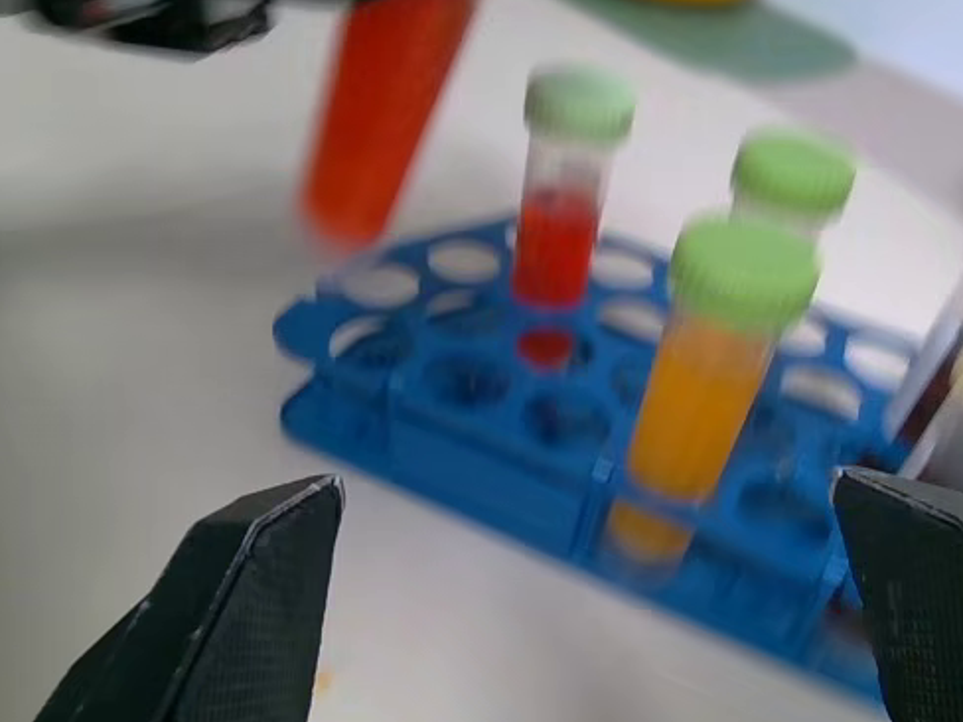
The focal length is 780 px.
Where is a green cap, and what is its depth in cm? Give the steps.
Location: (742, 273)
Opposite edges: (674, 248), (810, 297)
Apparent span = √((810 − 674)² + (297 − 248)²) = 145 px
Physical span ≈ 3.4 cm
Distance from the camera = focal length × physical span ÷ apparent span = 780 × 3.4 ÷ 145 = 18.3 cm
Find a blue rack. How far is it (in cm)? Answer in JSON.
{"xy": [421, 393], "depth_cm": 25.1}
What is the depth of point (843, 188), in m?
0.23
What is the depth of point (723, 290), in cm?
18.1
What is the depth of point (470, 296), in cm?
29.3
